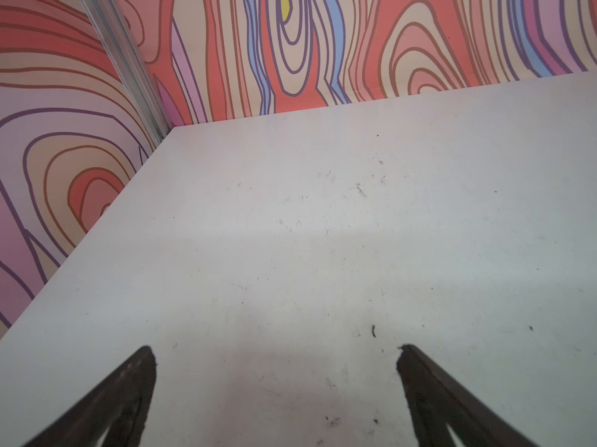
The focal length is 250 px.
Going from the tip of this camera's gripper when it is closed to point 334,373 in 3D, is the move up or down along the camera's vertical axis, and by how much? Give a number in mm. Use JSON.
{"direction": "down", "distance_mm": 34}

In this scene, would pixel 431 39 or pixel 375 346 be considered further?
pixel 431 39

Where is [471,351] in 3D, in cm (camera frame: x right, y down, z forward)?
(9.9, 6.9, 15.6)

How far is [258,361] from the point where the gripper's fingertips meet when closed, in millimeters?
78

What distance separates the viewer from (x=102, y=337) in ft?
0.601

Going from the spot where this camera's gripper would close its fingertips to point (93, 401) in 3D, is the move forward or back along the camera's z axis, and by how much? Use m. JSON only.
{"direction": "back", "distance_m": 0.028}

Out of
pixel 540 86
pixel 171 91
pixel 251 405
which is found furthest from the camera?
pixel 171 91

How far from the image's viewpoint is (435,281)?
0.188 meters

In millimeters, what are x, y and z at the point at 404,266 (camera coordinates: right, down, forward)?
(79, 30, 198)

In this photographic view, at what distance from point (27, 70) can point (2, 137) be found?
83 mm

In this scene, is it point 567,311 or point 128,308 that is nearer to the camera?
point 567,311

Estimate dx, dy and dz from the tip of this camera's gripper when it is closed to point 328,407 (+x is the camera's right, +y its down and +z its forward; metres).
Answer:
(0.025, 0.046, 0.049)

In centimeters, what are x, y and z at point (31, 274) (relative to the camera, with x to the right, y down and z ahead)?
(-30.9, 5.5, 26.4)

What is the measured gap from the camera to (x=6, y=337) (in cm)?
19.1

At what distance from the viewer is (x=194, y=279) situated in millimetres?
211

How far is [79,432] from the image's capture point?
0.060 meters

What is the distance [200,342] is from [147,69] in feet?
1.501

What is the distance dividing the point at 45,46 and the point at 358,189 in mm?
413

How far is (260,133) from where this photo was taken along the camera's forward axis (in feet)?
1.249

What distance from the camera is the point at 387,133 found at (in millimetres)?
330

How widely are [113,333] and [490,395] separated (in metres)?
0.247

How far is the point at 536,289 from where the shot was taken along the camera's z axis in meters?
0.176

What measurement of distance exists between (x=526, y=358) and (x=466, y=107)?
1.002 feet

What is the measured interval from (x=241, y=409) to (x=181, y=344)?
61mm

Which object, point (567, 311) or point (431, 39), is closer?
point (567, 311)

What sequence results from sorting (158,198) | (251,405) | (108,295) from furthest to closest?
1. (158,198)
2. (108,295)
3. (251,405)

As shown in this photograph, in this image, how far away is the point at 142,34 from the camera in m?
0.386
